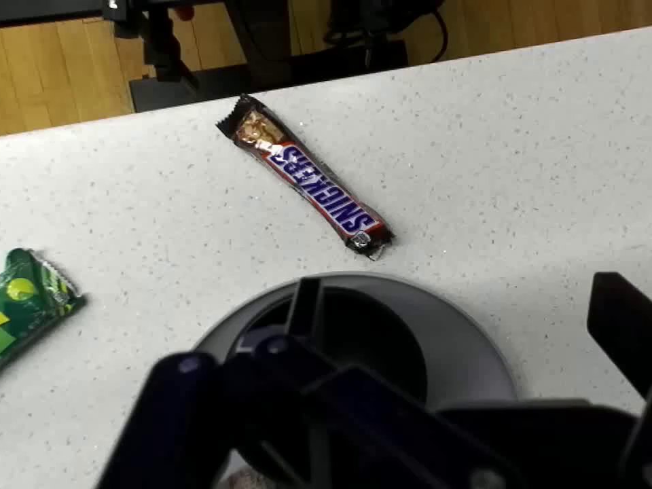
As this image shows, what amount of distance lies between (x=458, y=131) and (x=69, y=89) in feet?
3.634

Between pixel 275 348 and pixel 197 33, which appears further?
pixel 197 33

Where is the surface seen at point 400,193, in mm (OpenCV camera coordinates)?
(53, -36, 352)

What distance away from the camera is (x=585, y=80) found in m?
0.351

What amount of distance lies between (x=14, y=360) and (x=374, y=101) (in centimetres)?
29.9

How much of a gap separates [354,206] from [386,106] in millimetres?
80

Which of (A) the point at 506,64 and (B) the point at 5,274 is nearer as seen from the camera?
(B) the point at 5,274

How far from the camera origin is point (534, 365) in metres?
0.367

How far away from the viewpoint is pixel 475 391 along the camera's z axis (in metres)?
0.361

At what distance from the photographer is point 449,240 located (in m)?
0.356

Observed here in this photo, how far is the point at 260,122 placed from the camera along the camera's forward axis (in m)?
0.320

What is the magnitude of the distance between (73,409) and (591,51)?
44.6cm

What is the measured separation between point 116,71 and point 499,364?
113.8cm

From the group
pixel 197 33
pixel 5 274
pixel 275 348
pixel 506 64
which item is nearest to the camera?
pixel 275 348

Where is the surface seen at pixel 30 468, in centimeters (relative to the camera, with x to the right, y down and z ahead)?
(-19.9, 15.2, 35.5)

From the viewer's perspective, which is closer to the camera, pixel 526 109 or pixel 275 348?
pixel 275 348

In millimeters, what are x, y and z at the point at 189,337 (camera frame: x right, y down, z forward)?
(-94, 65, 353)

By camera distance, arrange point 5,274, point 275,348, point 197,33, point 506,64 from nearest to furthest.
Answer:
point 275,348, point 5,274, point 506,64, point 197,33

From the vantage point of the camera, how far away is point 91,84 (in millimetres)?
1182

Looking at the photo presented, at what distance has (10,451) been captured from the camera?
354mm

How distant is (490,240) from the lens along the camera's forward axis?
1.173ft

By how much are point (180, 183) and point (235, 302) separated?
0.089 meters

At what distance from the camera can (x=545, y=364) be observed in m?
0.368
